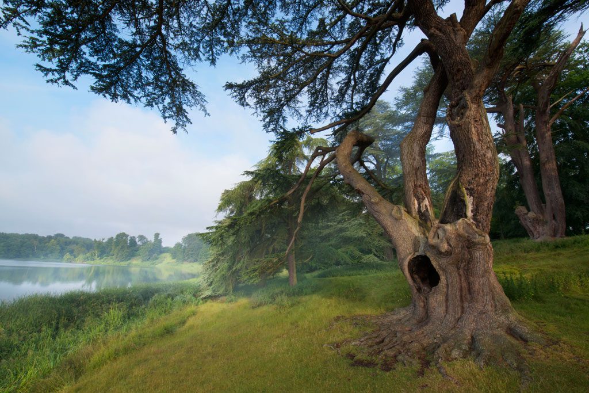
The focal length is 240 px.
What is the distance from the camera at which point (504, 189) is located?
16.7m

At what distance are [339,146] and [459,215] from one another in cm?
314

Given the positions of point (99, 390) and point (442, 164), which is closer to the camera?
point (99, 390)

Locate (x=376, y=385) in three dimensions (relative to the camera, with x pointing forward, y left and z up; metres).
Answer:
(2.99, -1.00, -2.31)

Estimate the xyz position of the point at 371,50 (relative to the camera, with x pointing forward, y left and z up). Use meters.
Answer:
(7.28, -2.29, 4.33)

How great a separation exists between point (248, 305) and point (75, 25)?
9.90 meters

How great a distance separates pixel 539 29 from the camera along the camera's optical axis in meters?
5.07

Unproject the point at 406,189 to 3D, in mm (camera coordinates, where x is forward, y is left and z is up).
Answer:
(5309, -2443, 162)

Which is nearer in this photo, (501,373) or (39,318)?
(501,373)

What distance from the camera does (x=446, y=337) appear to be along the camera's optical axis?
3863 mm

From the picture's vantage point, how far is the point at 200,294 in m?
15.5

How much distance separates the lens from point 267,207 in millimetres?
7441

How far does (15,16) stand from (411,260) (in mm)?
7657

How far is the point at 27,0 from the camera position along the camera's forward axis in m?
3.66

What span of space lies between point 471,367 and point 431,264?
222 centimetres

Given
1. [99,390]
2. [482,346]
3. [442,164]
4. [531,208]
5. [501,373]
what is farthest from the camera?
[442,164]

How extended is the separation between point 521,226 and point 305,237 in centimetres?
1516

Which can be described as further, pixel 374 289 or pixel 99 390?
pixel 374 289

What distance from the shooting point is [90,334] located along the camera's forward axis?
8.72m

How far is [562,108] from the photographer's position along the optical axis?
11.4 m

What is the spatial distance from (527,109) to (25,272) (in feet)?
200

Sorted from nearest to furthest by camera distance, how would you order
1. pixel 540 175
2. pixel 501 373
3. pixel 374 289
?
pixel 501 373 < pixel 374 289 < pixel 540 175

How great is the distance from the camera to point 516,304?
502 centimetres
